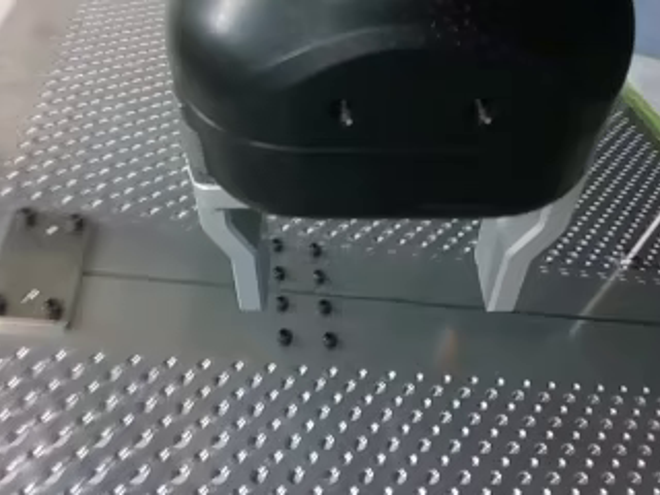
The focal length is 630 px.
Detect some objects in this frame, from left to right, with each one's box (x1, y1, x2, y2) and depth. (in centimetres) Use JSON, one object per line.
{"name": "black bolt", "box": [19, 206, 37, 227], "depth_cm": 41.7}
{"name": "black bolt", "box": [43, 299, 64, 320], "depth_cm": 36.4}
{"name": "black bolt", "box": [68, 214, 85, 233], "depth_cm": 42.5}

